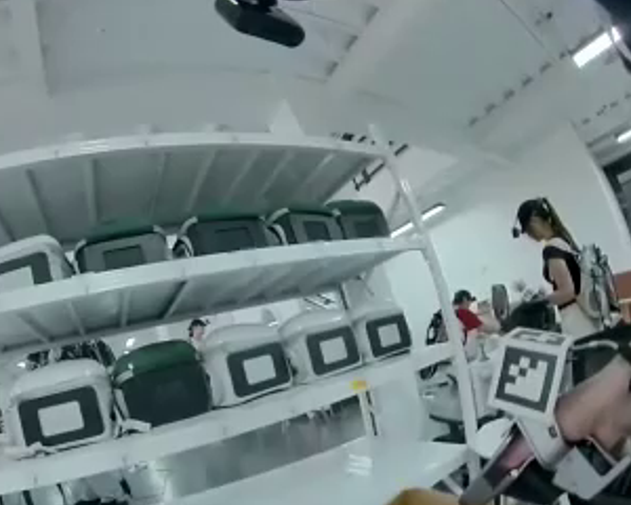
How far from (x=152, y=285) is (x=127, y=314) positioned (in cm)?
42.6

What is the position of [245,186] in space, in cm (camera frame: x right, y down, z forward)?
(-28.1, -28.6, 137.7)

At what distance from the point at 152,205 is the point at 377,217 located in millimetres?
921

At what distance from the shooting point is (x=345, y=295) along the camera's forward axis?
1809 millimetres

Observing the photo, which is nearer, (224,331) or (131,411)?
(131,411)

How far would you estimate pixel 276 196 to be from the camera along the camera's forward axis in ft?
5.17

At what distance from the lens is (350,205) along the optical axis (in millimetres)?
1413

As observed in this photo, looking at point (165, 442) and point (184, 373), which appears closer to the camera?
point (165, 442)

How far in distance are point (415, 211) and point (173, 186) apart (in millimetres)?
962

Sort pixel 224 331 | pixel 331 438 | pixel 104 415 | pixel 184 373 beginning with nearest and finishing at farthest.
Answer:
1. pixel 104 415
2. pixel 184 373
3. pixel 224 331
4. pixel 331 438

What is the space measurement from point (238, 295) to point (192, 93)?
1291 mm

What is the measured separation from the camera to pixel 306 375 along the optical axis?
104.0cm

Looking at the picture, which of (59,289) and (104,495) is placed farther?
(104,495)

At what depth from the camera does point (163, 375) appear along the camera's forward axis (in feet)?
2.54

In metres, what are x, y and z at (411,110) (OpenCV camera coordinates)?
(0.895, -1.266, 3.075)

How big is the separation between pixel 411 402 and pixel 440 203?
165.65 inches

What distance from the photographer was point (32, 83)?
1.15 m

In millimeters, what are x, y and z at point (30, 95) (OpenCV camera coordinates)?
(-1312, -955, 1215)

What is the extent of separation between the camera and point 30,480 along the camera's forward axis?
1.146 feet

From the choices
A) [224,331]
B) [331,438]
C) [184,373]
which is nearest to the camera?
[184,373]

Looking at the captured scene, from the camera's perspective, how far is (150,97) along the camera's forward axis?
1.63 metres

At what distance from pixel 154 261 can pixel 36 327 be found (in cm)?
47.0

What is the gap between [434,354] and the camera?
3.866 ft
